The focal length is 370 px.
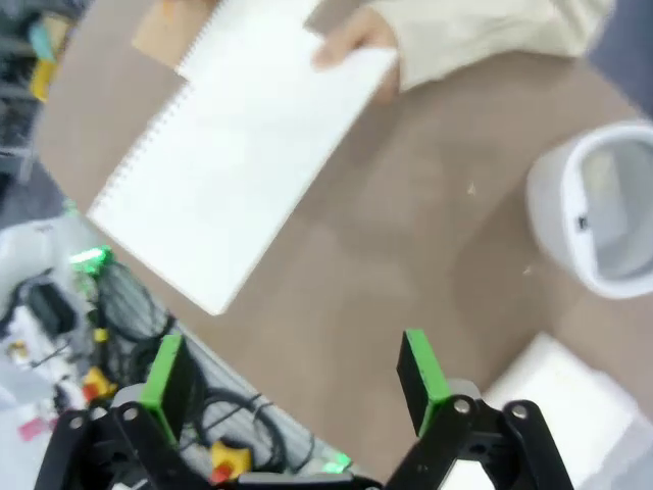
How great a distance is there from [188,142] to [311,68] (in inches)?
4.10

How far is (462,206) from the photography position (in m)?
0.375

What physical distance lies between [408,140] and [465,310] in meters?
0.197

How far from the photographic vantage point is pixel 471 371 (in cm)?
40.0

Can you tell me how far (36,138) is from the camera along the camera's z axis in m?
0.582

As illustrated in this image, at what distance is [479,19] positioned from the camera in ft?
0.891

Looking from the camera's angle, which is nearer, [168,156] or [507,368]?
[168,156]

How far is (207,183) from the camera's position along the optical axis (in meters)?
0.222

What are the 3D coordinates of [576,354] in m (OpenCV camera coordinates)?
(0.294, 0.118, 0.357)

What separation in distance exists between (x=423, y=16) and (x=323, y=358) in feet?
1.292

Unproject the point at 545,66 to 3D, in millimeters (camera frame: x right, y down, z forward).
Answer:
(239, -205, 320)

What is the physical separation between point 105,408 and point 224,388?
38.4 cm

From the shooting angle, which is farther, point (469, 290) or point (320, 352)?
point (320, 352)

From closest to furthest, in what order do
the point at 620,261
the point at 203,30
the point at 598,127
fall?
the point at 620,261, the point at 598,127, the point at 203,30

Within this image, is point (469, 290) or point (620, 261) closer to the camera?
point (620, 261)

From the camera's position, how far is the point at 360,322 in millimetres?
432

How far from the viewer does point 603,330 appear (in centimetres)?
34.3

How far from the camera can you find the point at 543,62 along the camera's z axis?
320 mm

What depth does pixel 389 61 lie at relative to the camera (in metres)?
0.244

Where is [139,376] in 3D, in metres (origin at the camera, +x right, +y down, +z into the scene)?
(-0.429, 0.278, 0.744)

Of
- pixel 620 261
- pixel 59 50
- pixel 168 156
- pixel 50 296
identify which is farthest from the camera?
pixel 59 50

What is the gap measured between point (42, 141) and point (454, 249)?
77.8cm

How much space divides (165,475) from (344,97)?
0.231 metres
